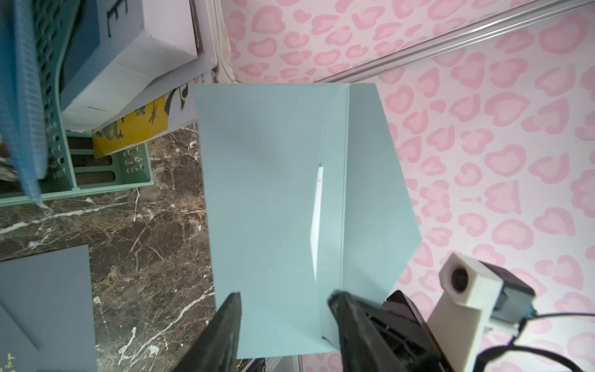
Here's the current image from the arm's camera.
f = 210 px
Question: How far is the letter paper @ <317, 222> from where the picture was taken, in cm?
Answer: about 16.0 centimetres

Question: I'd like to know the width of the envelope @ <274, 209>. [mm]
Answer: about 154 millimetres

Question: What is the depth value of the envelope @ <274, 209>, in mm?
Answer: about 156 millimetres

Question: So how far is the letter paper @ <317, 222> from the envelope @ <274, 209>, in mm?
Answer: about 34 millimetres

